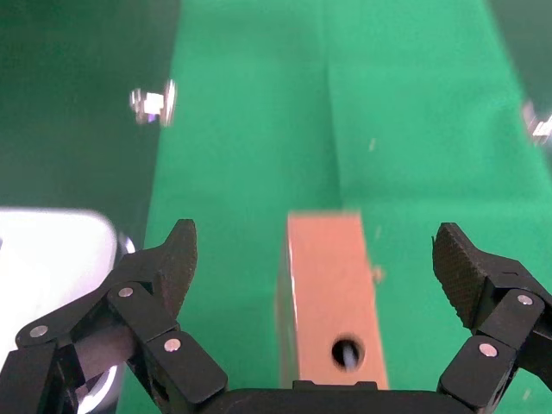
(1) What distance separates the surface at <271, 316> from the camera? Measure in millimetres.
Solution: 440
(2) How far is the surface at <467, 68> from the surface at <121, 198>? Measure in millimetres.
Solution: 564
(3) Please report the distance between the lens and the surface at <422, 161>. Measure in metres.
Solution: 0.516
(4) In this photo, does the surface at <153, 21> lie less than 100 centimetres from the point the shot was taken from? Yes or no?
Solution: yes
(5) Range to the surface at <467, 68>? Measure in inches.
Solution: 23.2
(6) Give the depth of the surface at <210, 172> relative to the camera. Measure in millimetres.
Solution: 532
